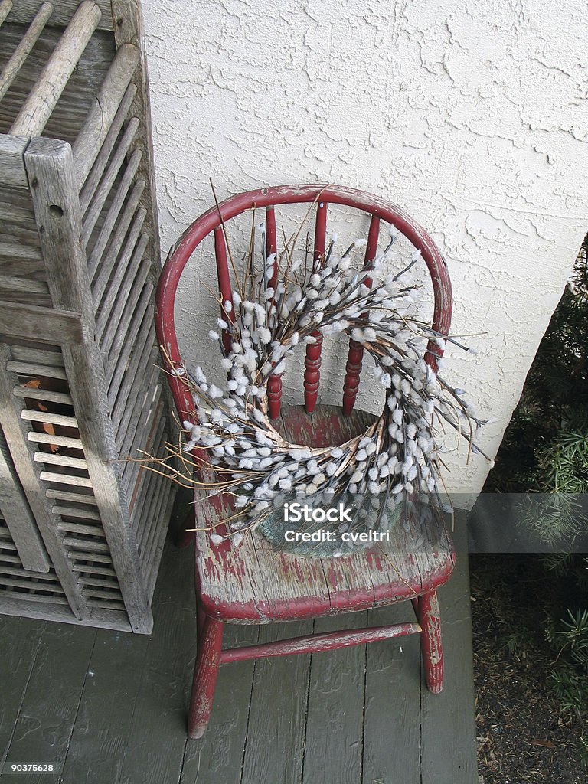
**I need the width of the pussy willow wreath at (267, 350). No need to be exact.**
0.4 m

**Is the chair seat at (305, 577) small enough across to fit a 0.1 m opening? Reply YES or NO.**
NO

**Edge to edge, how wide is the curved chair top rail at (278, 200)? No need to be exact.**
0.3 m

